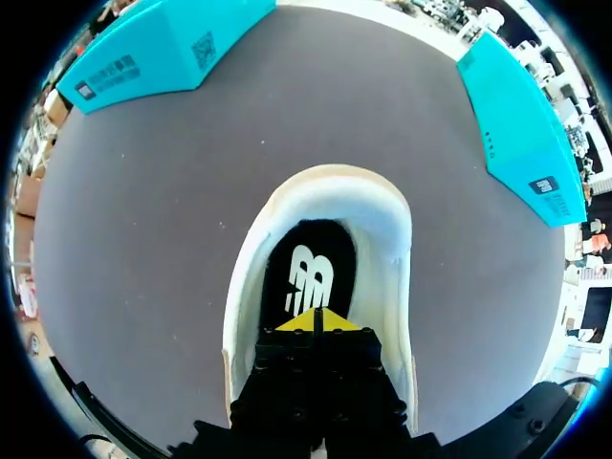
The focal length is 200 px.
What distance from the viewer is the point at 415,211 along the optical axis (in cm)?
18.5

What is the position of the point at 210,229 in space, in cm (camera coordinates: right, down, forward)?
(-9.4, -0.5, 15.7)

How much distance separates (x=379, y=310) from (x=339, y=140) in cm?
15.6

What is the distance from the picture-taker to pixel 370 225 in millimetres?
65

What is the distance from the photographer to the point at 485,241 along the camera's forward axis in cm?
19.8

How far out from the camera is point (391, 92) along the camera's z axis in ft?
0.65

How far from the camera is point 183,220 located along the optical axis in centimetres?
15.4

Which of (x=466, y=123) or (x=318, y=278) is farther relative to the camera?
(x=466, y=123)

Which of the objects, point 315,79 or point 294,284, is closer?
point 294,284

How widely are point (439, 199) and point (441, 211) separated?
1.4 cm

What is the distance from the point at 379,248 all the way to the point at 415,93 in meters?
0.26

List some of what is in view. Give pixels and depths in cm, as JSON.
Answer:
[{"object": "shoe", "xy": [330, 191], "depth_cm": 5.4}, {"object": "black insole", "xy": [308, 273], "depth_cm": 12.4}]

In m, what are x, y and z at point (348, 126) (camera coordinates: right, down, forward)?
(0.030, -0.111, 0.183)

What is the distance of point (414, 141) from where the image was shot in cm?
19.4

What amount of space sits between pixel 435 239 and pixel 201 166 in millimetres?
244

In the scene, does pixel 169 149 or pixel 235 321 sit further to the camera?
pixel 169 149

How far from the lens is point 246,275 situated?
3.04 inches

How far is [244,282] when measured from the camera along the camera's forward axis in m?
0.08
